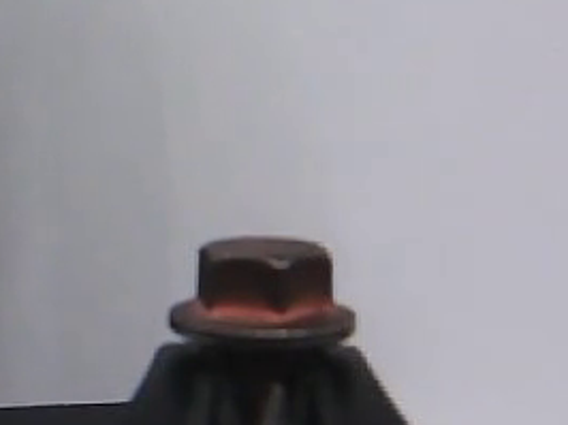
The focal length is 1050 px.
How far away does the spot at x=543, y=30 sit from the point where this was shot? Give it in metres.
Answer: Approx. 0.811 m.
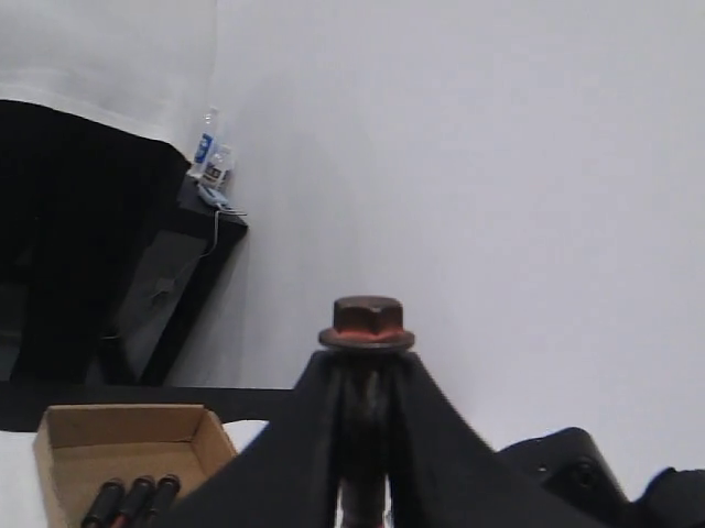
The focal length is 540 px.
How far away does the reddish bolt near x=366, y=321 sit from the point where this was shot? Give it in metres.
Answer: Approx. 0.107 m.
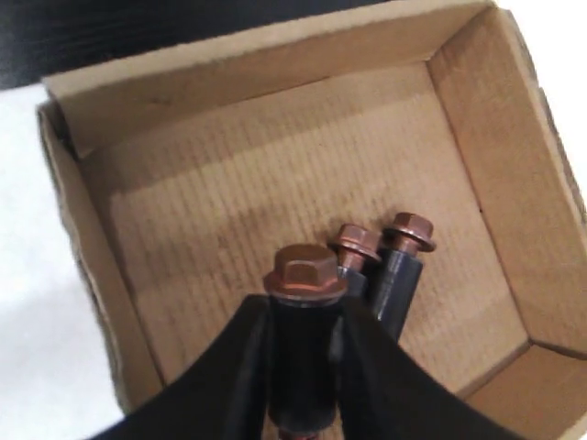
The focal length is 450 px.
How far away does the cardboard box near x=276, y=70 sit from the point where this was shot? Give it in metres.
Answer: Approx. 0.144 m.
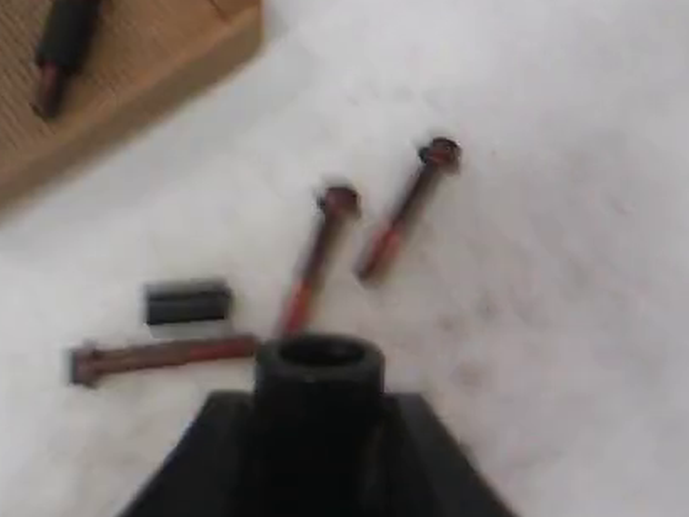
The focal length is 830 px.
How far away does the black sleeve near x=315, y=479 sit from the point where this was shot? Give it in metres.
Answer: Approx. 0.104 m.
